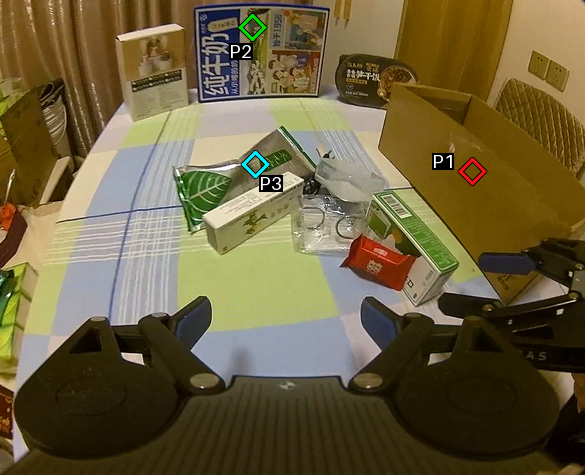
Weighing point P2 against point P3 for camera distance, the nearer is point P3.
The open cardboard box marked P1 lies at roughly 27.2 centimeters from the camera.
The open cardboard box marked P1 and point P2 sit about 47.6 centimeters from each other.
